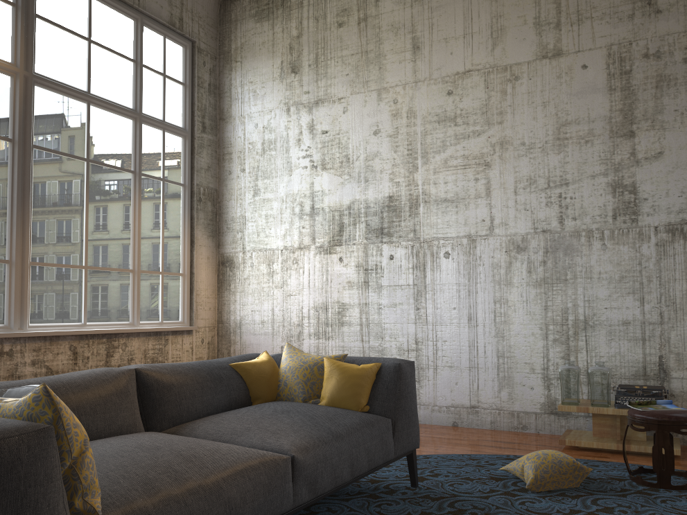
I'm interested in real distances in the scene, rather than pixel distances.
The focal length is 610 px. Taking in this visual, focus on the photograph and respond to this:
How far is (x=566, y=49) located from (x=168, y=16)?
4271 millimetres

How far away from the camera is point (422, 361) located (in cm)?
618

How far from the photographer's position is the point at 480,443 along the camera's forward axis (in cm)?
518

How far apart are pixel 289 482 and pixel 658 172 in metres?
4.35

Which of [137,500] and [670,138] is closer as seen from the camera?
[137,500]

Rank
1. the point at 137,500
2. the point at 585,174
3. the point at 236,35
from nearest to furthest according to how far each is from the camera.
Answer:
the point at 137,500, the point at 585,174, the point at 236,35

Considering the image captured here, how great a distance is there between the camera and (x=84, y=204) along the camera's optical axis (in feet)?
19.4

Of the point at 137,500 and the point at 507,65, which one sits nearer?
the point at 137,500

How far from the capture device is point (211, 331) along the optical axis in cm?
734

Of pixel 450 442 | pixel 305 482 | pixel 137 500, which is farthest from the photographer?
pixel 450 442

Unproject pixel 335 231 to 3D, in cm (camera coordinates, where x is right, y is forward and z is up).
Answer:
(-9, 677, 29)

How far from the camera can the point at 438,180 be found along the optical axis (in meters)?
6.26

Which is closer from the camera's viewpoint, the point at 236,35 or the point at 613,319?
the point at 613,319

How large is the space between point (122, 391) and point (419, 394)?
12.3ft

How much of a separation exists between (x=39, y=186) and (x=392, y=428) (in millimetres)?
3905

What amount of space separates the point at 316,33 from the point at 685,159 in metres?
4.08

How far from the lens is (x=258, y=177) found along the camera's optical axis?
24.0 feet

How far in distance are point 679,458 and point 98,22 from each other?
21.3ft

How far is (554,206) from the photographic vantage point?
571cm

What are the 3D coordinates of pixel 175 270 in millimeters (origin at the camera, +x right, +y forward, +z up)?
(-1905, 6953, -150)

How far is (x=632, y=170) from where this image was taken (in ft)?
17.8

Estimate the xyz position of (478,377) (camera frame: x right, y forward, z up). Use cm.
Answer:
(131, 591, -116)

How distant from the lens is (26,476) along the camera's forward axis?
1.58m
